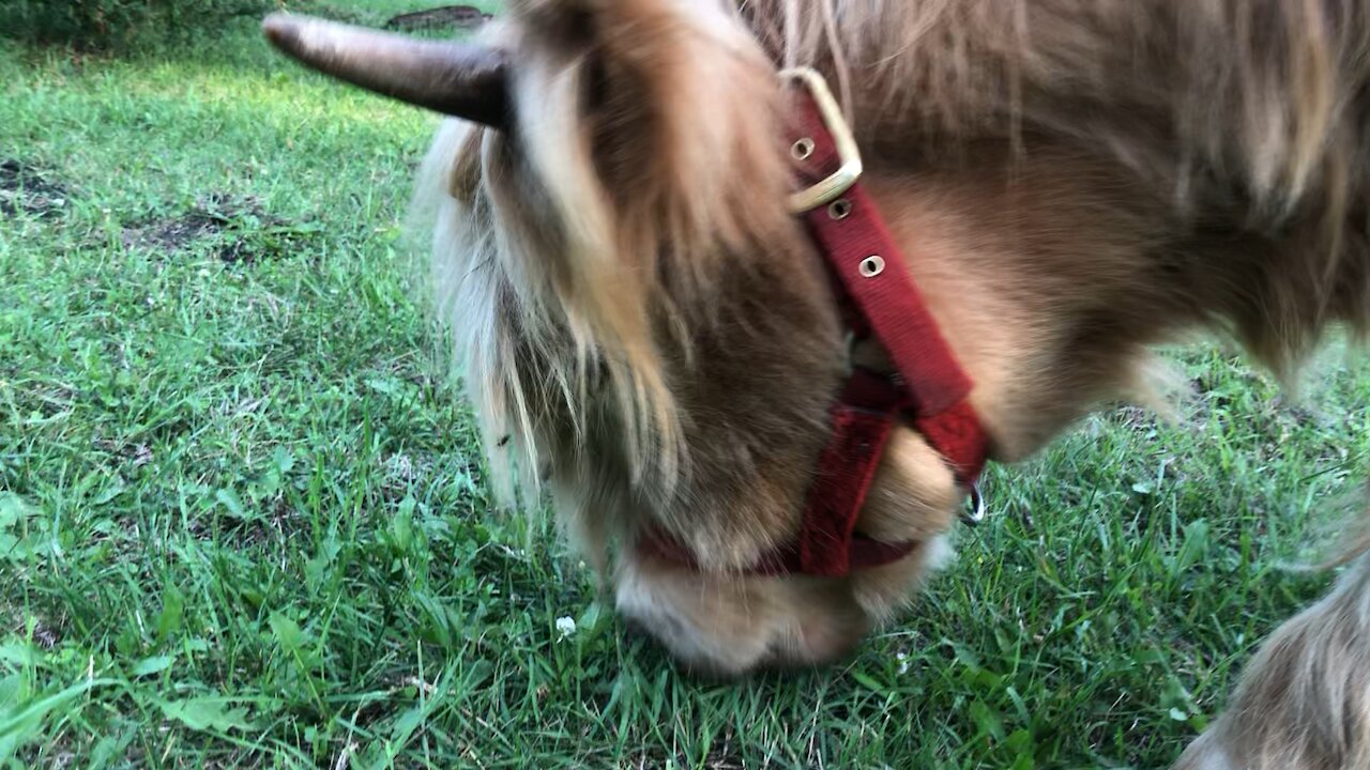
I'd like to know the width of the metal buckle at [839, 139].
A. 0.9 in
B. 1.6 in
B
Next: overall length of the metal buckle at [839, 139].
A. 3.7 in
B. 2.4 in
B
